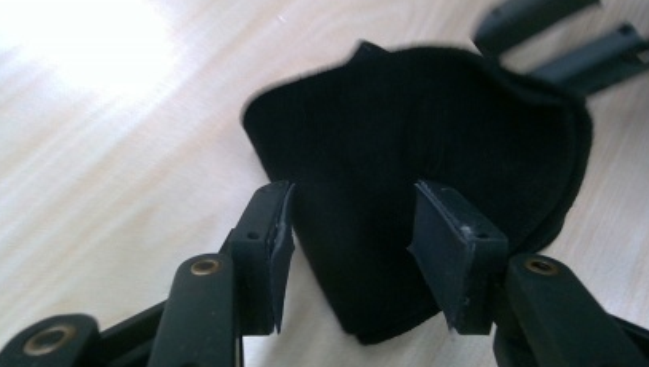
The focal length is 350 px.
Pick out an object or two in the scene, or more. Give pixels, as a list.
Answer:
- cloth (409, 189)

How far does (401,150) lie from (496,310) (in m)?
0.061

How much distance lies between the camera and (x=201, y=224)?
5.00 inches

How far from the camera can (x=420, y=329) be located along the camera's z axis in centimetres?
10.3

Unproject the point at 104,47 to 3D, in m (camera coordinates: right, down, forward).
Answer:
(-0.103, -0.064, 0.161)

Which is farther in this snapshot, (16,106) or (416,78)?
(16,106)

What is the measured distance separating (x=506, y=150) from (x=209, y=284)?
0.102 metres

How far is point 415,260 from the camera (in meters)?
0.100

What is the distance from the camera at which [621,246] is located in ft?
0.399

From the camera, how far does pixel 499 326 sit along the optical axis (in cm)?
7.0

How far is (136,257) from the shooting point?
12.2 cm

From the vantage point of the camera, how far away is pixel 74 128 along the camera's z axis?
143mm

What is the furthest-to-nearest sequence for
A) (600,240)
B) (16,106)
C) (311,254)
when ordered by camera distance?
(16,106)
(600,240)
(311,254)

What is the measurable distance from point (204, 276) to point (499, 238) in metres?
0.058

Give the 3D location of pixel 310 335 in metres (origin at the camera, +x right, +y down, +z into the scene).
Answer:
(-0.005, 0.050, 0.112)

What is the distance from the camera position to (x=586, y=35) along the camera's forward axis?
16.0cm

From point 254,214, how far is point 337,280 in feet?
0.110
